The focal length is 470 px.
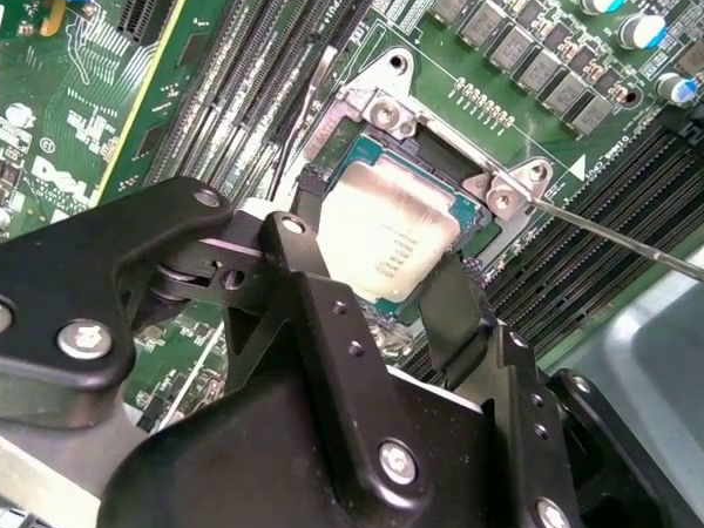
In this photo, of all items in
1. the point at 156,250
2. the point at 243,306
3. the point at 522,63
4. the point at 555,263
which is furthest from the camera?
the point at 555,263

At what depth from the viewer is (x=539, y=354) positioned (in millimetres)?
181

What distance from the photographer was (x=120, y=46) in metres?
0.139

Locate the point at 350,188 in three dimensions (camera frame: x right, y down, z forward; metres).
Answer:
(-0.001, -0.024, 0.149)

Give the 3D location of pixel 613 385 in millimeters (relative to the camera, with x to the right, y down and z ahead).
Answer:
(91, 42, 161)

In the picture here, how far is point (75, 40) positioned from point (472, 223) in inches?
5.36

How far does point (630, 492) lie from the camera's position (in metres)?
0.091

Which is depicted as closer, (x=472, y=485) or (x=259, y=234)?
(x=472, y=485)

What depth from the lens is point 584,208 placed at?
0.500 ft

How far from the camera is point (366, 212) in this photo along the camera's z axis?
15.2 centimetres

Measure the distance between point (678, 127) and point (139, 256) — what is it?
5.55 inches

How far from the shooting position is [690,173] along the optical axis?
0.472 ft

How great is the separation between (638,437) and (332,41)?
15.1 cm

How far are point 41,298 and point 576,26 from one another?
142 millimetres

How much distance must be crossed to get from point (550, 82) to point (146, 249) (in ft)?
0.388

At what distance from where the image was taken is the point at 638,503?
89 mm

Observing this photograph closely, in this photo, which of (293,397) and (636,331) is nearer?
(293,397)

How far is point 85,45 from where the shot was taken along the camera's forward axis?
0.139 meters

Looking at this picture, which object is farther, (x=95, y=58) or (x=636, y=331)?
(x=636, y=331)

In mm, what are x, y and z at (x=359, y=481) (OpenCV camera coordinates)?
(1, 27, 57)

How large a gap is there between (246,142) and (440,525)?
0.399 feet

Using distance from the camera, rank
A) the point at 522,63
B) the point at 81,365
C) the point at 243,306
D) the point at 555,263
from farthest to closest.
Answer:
the point at 555,263 > the point at 522,63 > the point at 243,306 > the point at 81,365

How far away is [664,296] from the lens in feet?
0.542
